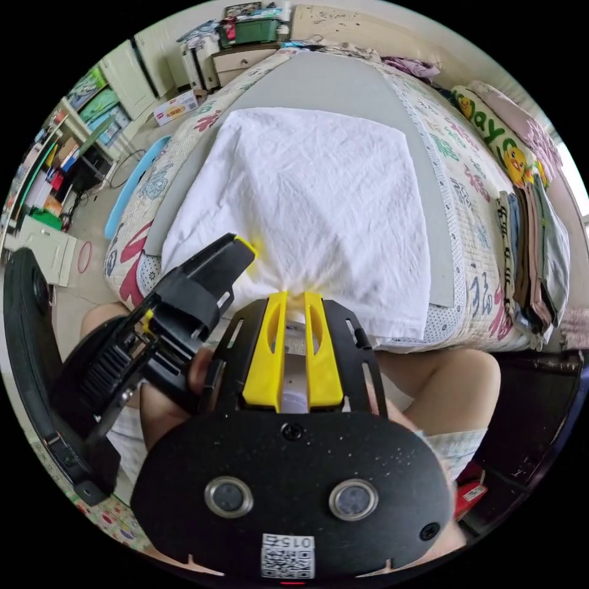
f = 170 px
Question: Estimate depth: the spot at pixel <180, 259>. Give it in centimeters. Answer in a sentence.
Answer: The range from the camera to the spot at pixel <180, 259> is 18.6 centimeters.

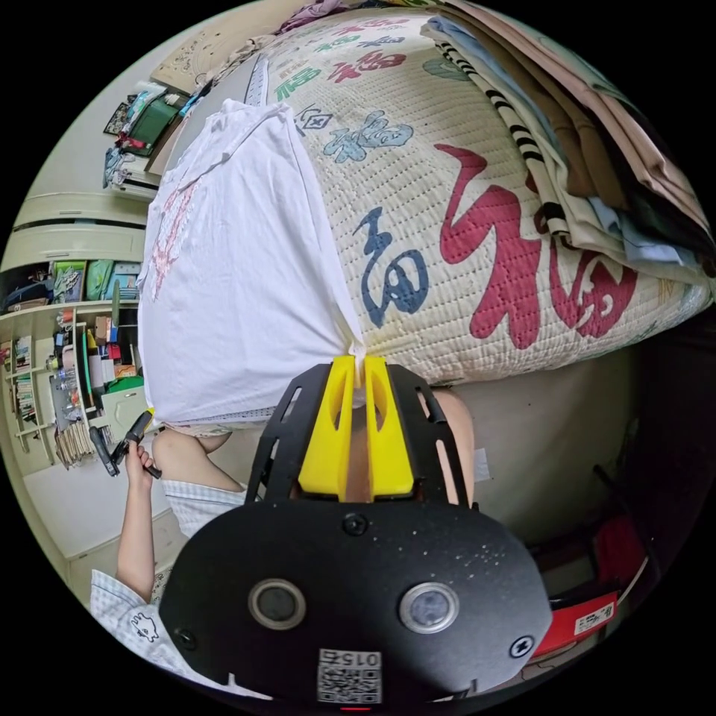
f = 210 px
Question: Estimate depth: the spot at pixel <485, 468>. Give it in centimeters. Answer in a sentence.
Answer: The range from the camera to the spot at pixel <485, 468> is 72.7 centimeters.

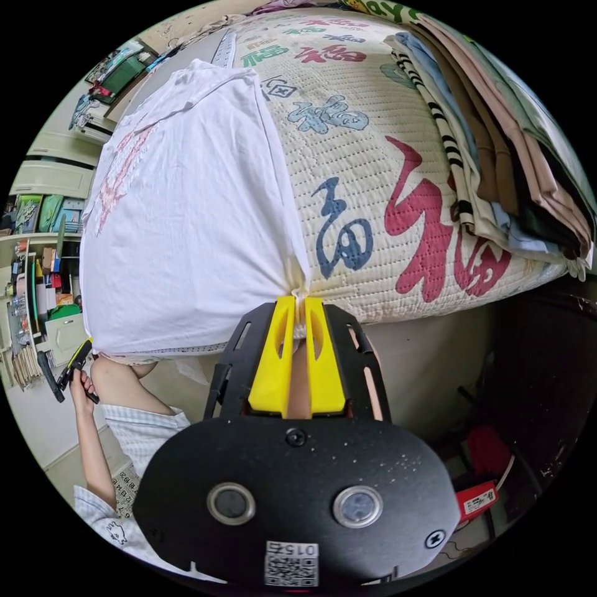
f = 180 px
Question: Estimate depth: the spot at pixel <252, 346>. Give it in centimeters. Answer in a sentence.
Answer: The range from the camera to the spot at pixel <252, 346> is 8.2 centimeters.

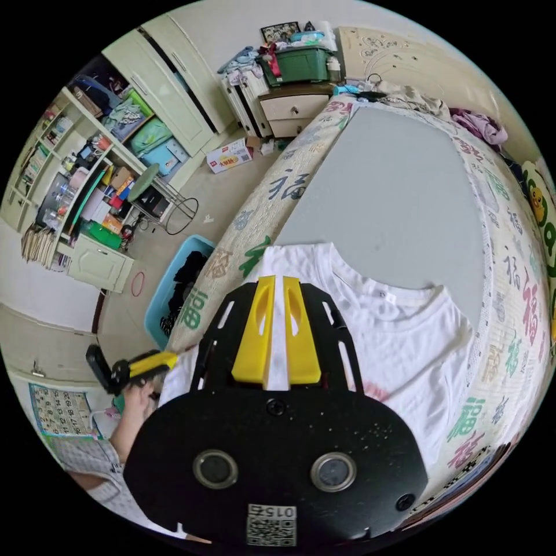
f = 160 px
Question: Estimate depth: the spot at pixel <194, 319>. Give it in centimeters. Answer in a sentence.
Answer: The range from the camera to the spot at pixel <194, 319> is 41.2 centimeters.

